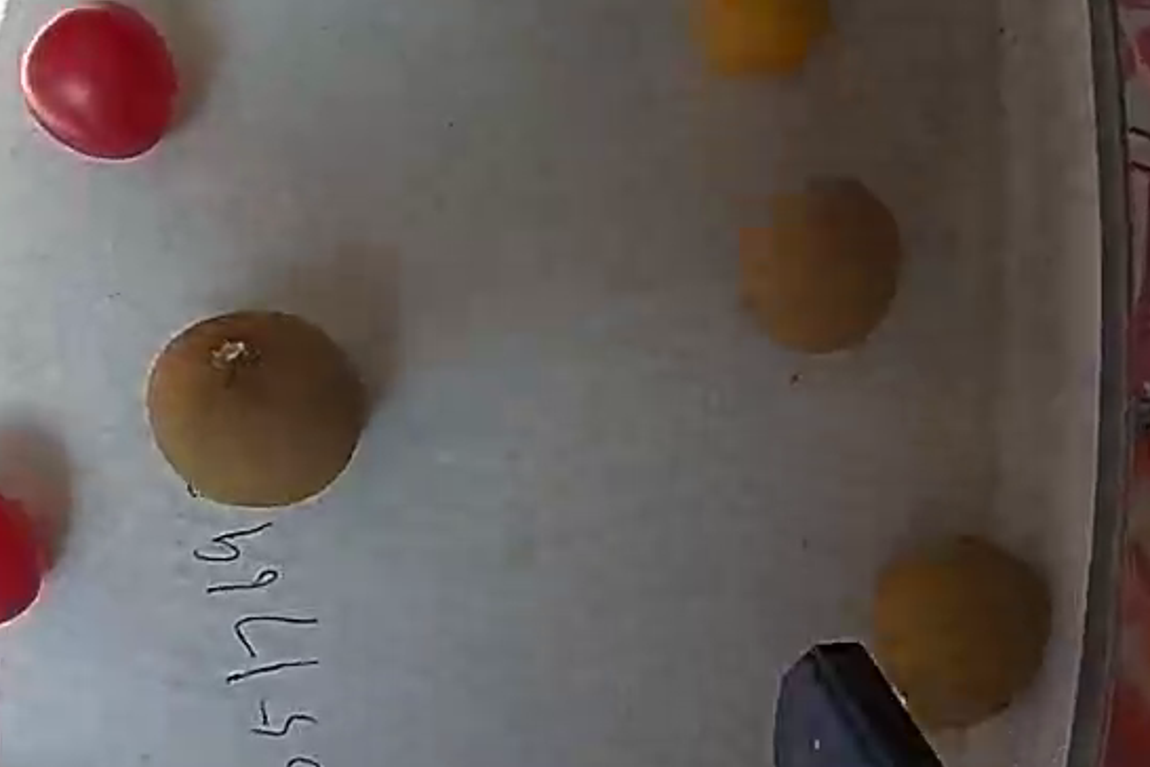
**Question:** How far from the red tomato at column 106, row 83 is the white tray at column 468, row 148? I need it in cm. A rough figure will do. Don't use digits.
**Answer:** six centimetres

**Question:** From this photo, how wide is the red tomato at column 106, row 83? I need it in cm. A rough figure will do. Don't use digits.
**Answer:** two centimetres

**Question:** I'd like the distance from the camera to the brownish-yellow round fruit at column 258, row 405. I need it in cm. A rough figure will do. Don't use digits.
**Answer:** seventeen centimetres

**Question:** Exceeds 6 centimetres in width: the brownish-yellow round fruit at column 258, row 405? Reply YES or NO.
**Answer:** NO

